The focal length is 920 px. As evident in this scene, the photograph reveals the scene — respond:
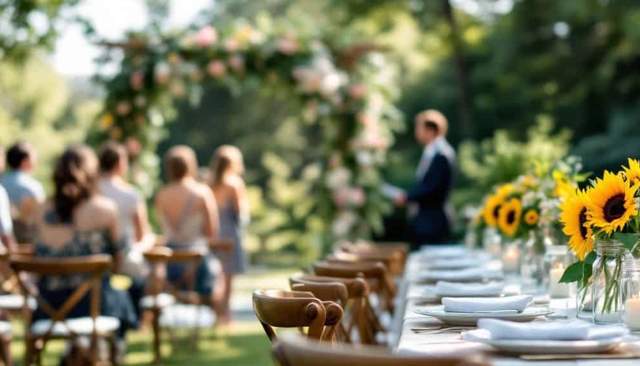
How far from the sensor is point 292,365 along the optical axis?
1786mm

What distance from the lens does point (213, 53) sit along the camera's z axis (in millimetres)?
9570

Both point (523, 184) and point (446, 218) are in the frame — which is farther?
point (446, 218)

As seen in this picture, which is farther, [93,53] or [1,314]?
[93,53]

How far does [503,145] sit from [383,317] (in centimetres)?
542

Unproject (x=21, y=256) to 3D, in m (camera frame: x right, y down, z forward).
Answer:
(-2.03, 0.50, 6.35)

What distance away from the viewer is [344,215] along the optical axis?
9.80 m

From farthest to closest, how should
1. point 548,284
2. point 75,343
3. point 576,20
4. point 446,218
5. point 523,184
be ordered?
1. point 576,20
2. point 446,218
3. point 75,343
4. point 523,184
5. point 548,284

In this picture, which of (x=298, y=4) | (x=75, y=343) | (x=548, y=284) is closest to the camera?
(x=548, y=284)

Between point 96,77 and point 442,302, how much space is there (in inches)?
307

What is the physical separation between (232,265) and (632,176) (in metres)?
6.43

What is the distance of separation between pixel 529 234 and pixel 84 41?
6718mm

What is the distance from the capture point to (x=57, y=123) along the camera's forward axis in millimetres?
43831

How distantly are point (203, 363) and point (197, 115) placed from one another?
26142 millimetres

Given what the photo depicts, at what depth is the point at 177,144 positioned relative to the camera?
32863 millimetres

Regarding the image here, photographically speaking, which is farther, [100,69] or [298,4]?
[298,4]

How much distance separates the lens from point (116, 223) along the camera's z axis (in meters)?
5.90

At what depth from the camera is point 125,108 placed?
32.1 feet

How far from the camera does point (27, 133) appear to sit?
35.8 meters

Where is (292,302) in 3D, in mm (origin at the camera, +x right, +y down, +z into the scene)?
(-72, 316, 2420)

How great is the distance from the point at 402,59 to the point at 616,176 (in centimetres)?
2568

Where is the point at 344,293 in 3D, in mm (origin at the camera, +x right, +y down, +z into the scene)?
(74, 340, 2824)

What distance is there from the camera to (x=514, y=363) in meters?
1.95
